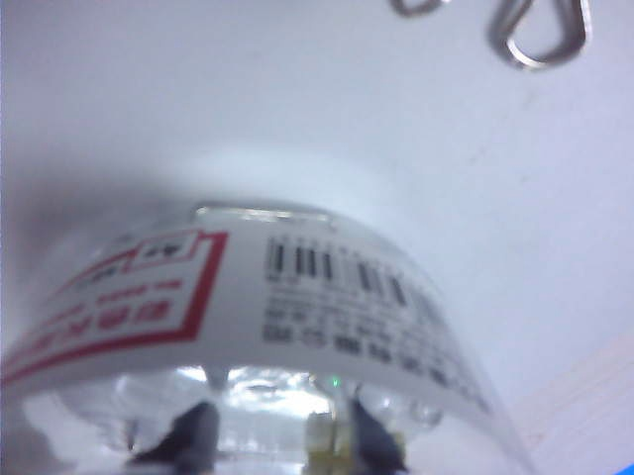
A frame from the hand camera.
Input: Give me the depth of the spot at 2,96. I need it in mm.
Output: 105 millimeters
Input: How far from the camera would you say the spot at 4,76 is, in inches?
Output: 4.0 inches
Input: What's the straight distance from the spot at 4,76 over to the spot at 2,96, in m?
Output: 0.005 meters
